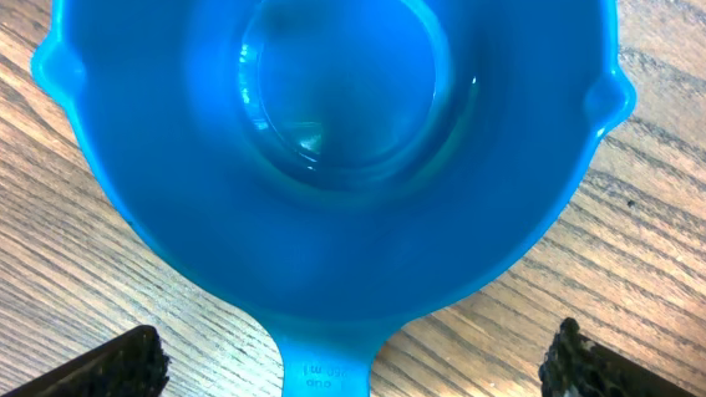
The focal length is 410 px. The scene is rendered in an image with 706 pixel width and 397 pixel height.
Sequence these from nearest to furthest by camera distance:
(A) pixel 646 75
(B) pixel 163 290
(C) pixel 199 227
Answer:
(C) pixel 199 227
(A) pixel 646 75
(B) pixel 163 290

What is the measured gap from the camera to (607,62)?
6.1 centimetres

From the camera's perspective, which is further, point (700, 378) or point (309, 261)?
point (700, 378)

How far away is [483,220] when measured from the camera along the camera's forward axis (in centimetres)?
7.9

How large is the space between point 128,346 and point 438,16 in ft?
0.347

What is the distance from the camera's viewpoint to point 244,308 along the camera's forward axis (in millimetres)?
75

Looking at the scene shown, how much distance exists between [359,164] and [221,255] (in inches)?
1.96

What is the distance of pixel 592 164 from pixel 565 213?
0.051ft

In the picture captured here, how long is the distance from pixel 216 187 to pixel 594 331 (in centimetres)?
12.5

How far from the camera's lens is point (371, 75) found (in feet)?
0.360

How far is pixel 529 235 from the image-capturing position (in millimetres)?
68

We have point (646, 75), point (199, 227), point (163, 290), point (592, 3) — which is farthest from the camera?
point (163, 290)

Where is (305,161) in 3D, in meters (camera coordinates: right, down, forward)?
(-0.013, -0.011, 0.116)

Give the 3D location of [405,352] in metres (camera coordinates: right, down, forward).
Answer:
(0.017, 0.051, 0.133)

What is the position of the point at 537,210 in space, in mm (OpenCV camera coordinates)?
(32, 2, 69)

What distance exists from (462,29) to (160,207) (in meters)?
0.082

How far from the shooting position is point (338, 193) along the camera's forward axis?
117 millimetres

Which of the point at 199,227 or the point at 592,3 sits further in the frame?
the point at 199,227

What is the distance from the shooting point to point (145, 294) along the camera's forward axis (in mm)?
129

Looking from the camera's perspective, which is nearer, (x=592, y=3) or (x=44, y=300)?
(x=592, y=3)

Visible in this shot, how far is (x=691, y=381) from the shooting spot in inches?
5.22

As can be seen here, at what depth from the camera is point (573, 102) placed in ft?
0.221

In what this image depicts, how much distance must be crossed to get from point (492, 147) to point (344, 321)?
1.96 inches
